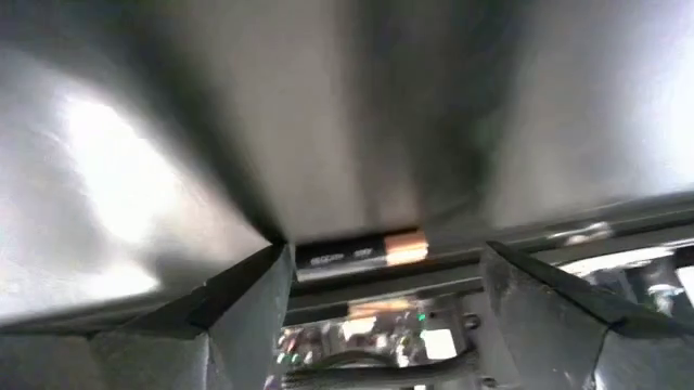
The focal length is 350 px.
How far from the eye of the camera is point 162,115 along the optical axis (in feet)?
0.172

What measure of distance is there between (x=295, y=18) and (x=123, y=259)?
100 mm

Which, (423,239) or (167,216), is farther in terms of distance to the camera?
(423,239)

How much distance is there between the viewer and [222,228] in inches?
3.78

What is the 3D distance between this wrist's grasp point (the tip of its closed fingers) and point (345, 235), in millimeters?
15

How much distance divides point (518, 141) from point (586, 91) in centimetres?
1.6

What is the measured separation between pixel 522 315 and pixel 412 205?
0.128 feet

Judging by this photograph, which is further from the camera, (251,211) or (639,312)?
(251,211)

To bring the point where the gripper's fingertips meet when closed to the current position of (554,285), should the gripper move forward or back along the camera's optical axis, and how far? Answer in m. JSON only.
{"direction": "back", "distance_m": 0.034}

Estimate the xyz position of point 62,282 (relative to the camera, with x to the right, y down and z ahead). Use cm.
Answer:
(-9.7, 2.9, 11.8)

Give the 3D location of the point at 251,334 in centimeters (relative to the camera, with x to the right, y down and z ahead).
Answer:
(-2.2, 3.1, 7.9)

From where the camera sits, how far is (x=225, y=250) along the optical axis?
11.3 centimetres

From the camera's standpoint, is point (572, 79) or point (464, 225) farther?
point (464, 225)

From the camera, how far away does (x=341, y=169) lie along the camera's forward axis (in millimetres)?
76

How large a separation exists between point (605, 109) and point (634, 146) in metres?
0.029

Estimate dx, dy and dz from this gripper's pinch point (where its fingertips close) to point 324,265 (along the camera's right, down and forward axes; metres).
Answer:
(-0.018, 0.004, 0.007)

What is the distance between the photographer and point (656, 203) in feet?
0.467

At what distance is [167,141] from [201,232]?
4.4 centimetres

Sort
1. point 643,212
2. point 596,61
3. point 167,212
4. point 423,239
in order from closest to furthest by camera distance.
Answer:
point 596,61 → point 167,212 → point 423,239 → point 643,212

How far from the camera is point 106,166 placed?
0.063 metres

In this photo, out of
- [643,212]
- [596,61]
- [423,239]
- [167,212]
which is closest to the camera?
[596,61]

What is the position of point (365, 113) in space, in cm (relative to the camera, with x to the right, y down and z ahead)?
(0.3, -1.4, 5.9)

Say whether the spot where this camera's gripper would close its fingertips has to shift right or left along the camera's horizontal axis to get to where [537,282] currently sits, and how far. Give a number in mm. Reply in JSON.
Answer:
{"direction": "right", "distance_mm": 32}

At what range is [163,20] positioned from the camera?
38mm

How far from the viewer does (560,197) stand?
117mm

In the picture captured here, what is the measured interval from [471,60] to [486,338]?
0.134 meters

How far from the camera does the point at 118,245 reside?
9.6 cm
